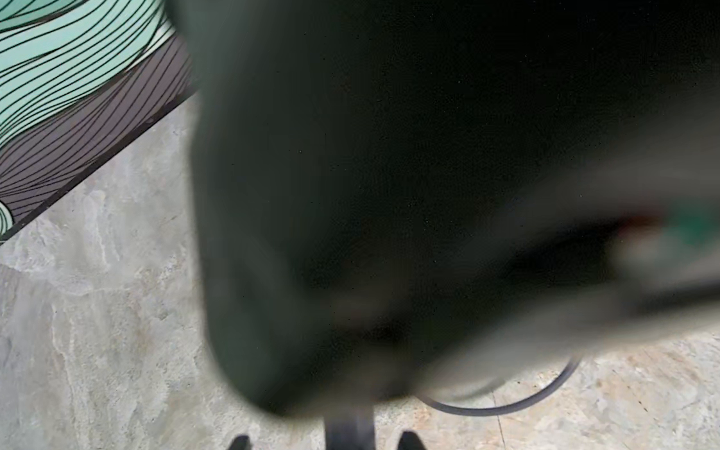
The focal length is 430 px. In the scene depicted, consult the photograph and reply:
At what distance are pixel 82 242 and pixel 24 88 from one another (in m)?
0.180

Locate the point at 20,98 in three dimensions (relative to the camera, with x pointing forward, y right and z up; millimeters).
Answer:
(459, -393, 137)

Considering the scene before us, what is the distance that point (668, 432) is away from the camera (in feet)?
0.996

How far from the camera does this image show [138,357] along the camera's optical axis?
436 mm

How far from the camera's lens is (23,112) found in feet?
1.543

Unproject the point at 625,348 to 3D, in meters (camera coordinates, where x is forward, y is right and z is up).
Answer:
(0.323, 0.182, -0.079)

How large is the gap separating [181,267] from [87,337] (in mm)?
134

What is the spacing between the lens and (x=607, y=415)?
31.5 centimetres

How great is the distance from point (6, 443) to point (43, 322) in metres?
0.121

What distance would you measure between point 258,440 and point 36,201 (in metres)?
0.453

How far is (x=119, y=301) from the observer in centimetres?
46.7

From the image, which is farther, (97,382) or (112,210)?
(112,210)

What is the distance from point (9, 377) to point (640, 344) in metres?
0.627

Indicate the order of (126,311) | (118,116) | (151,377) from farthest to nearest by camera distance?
(118,116)
(126,311)
(151,377)

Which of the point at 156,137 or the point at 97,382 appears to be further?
the point at 156,137

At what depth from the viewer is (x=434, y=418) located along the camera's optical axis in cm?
34.1

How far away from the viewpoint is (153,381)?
0.421m

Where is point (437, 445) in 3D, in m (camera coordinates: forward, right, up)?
(0.336, 0.055, -0.152)

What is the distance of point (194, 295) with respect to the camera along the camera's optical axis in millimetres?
440

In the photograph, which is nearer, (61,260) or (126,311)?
(126,311)

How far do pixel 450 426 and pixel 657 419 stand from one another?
132 millimetres

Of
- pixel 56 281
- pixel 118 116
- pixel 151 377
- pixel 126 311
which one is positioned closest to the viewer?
pixel 151 377

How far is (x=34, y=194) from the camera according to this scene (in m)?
0.551
